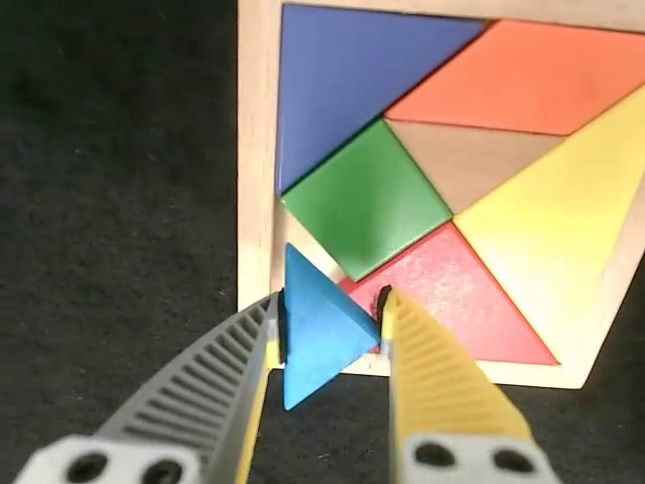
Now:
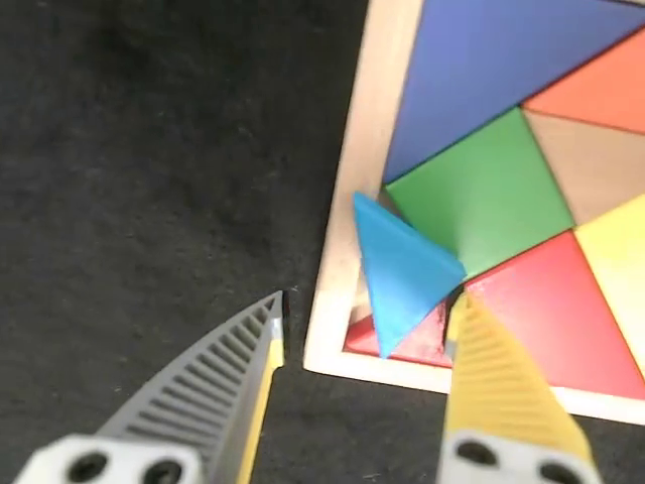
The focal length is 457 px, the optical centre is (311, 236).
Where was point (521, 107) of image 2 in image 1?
[384, 117]
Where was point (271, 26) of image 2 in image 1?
[160, 69]
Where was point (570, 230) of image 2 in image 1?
[450, 220]
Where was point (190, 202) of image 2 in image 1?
[117, 225]
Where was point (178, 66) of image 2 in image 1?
[87, 110]
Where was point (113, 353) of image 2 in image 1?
[72, 366]
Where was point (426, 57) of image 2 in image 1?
[293, 84]
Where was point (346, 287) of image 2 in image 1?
[265, 288]
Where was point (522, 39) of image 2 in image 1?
[371, 61]
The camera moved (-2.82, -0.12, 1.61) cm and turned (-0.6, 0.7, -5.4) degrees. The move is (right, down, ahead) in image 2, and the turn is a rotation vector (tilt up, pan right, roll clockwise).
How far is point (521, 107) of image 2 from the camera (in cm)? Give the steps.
Match in image 1: (384, 117)
Lens distortion: small
With the camera's turn undone = (384, 117) rotated by (0.6, -0.7, 5.4) degrees = (390, 119)
Disparity in x = 390 − 521 = -131 px
Pixels from centre = 390 − 311 = 79 px
Depth = (focal length × move right − pixels from centre × move ahead) / disparity = (457 × (-2.82) − 79 × 1.61) / (-131) = (-1288.74 − 127.19) / (-131) = -1415.93 / (-131) = 10.8 cm
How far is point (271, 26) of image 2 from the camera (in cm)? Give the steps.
Match in image 1: (160, 69)
Lens distortion: small
With the camera's turn undone = (160, 69) rotated by (0.6, -0.7, 5.4) degrees = (170, 49)
Disparity in x = 170 − 271 = -101 px
Pixels from centre = 170 − 311 = -141 px
Depth = (focal length × move right − pixels from centre × move ahead) / disparity = (457 × (-2.82) − (-141) × 1.61) / (-101) = (-1288.74 − (-227.01)) / (-101) = -1061.73 / (-101) = 10.5 cm
